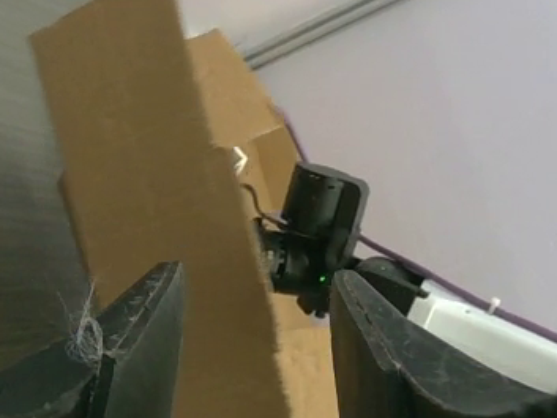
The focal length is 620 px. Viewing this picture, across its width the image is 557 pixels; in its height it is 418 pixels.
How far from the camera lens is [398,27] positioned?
0.970 metres

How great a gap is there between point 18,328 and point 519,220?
0.674 meters

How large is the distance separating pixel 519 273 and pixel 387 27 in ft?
1.397

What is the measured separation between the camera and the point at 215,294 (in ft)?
0.670

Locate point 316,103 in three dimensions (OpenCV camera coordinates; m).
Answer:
(0.062, -0.174, 1.018)

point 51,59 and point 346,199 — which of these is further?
point 346,199

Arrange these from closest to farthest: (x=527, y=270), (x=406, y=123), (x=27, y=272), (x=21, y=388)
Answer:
(x=21, y=388) < (x=27, y=272) < (x=527, y=270) < (x=406, y=123)

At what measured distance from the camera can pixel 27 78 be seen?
576 mm

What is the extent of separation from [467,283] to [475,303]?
381mm

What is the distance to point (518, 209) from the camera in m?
0.871

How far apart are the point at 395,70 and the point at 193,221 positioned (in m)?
0.822

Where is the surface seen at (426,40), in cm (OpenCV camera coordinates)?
(22.7, -25.9, 94.9)

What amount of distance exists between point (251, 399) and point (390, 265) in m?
0.356

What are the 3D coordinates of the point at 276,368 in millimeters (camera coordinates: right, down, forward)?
(-1, 52, 202)

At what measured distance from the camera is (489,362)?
19.60 inches

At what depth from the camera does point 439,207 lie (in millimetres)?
919

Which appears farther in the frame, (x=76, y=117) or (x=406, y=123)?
(x=406, y=123)

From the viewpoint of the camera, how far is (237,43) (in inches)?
40.43

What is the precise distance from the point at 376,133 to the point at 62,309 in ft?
1.966

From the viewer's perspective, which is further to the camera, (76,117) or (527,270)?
(527,270)

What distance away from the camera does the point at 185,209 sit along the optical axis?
20.4 cm

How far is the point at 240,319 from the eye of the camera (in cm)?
20.2

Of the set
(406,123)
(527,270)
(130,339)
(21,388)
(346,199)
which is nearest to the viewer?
(21,388)
